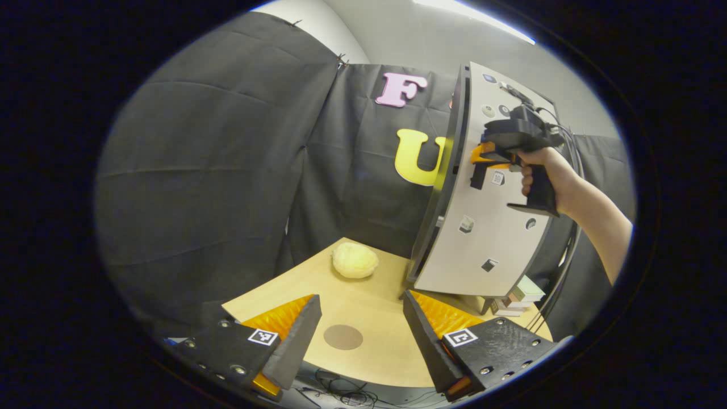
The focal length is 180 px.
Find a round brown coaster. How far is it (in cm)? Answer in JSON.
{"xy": [343, 337], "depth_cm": 37.5}
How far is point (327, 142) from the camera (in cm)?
100.3
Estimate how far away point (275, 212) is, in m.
0.947
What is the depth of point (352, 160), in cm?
99.3
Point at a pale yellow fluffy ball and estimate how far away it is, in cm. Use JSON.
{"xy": [355, 260], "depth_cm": 66.2}
